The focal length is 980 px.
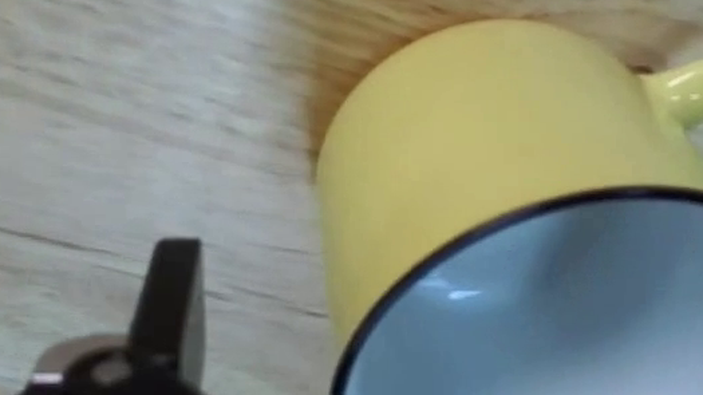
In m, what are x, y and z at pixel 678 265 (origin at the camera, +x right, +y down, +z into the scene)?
(0.070, 0.015, 0.218)

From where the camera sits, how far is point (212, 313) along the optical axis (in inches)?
10.74

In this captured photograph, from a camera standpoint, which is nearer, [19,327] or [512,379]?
[512,379]

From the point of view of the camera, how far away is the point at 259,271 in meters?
0.27

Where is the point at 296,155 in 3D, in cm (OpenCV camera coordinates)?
(-1.4, -1.1, 24.7)

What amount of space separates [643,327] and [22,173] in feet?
0.50

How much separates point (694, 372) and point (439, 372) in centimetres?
5.4

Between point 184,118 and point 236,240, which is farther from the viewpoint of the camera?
point 236,240

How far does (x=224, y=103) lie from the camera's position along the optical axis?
23.6cm

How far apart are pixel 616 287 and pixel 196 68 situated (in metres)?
0.11

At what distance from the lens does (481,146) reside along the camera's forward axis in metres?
0.19

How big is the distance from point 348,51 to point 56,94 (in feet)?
0.23

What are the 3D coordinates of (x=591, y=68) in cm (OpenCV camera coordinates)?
(5.1, -2.8, 21.4)

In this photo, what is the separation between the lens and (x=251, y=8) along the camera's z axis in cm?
22.4

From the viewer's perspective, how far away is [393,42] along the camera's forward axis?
0.23m

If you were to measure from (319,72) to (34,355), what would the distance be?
117 millimetres

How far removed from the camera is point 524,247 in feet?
0.81

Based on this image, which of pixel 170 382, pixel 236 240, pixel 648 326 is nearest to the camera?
pixel 170 382

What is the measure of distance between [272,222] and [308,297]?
28 mm

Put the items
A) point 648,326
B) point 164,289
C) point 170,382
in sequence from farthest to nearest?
point 648,326
point 164,289
point 170,382

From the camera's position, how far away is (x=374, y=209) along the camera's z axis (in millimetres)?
192

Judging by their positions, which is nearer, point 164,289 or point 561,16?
point 164,289

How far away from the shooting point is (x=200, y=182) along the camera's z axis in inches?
9.75
